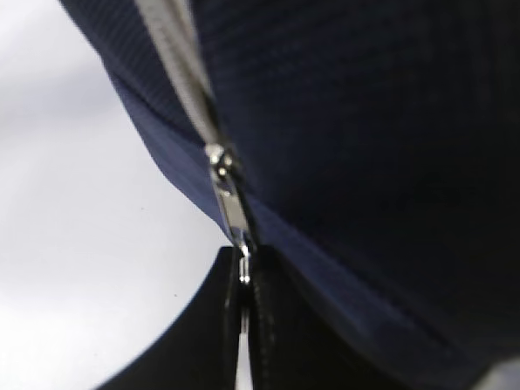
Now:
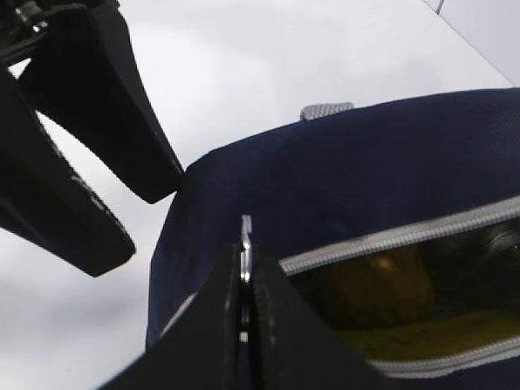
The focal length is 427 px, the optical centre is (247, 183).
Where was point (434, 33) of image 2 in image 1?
out of view
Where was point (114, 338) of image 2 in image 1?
[123, 131]
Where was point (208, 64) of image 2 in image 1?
out of view
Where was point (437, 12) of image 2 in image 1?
out of view
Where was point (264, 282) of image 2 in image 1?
on the gripper
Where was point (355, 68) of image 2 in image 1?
out of view
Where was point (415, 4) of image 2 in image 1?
out of view
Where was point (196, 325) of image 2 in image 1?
on the gripper
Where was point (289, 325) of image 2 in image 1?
on the gripper
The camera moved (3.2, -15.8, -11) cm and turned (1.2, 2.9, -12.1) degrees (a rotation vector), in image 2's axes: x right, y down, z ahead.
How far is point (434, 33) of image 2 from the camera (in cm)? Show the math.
In image 1: out of view, so can't triangulate
Depth ≈ 55.9 cm
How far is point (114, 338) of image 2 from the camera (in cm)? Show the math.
In image 1: (123, 131)
Lens distortion: small
Corrected for the turn = (123, 131) rotated by (-1.2, -2.9, 12.1) degrees = (113, 112)
Parallax in y = 112 − 338 = -226 px
Pixels from centre = 112 − 183 = -71 px
Depth = (focal length × move down − pixels from centre × move ahead) ÷ parallax = (427 × (-15.8) − (-71) × (-11)) ÷ (-226) = (-6746.6 − 781) ÷ (-226) = -7527.6 ÷ (-226) = 33.3 cm
